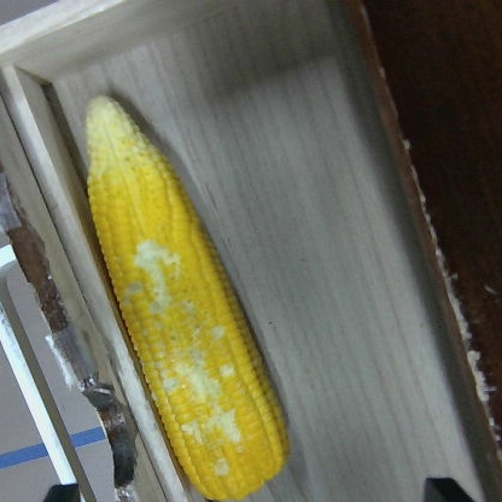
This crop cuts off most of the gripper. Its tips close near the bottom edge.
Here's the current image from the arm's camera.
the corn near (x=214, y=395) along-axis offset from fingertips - 0.07 meters
